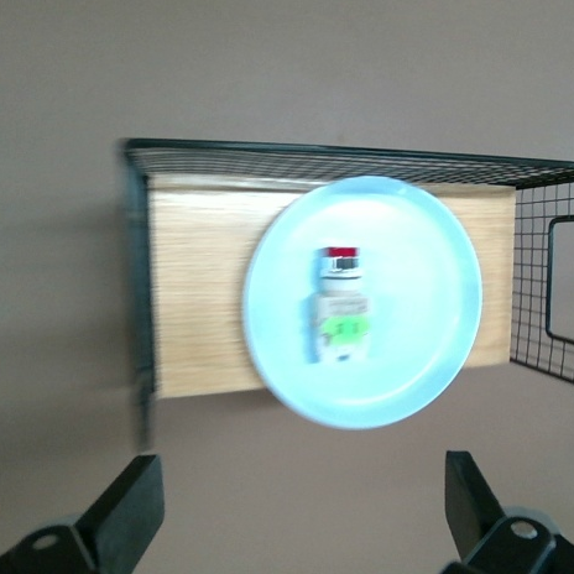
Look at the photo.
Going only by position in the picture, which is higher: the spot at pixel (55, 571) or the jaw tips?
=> The jaw tips
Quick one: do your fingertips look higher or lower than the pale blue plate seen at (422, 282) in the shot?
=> Lower
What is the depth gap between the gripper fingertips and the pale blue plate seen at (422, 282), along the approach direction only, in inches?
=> Approximately 8.8 in
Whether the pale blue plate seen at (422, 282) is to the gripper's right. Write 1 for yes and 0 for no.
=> 1
